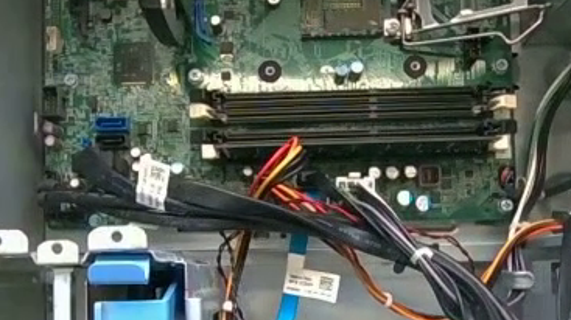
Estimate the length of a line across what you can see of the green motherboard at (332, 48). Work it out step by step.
Actual size ≈ 24.1 cm
Edge pixels: (45, 48), (509, 48)
Apparent size = 509 − 45 = 464 px
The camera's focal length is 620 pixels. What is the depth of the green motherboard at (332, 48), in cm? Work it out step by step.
Distance from the camera = focal length × actual size / apparent size = 620 × 24.1 / 464 = 32.2 cm
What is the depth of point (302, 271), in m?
0.28
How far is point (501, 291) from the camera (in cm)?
29.5
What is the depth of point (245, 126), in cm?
31.8
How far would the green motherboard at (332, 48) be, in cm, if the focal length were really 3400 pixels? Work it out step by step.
Distance from the camera = focal length × actual size / apparent size = 3400 × 24.1 / 464 = 176.6 cm
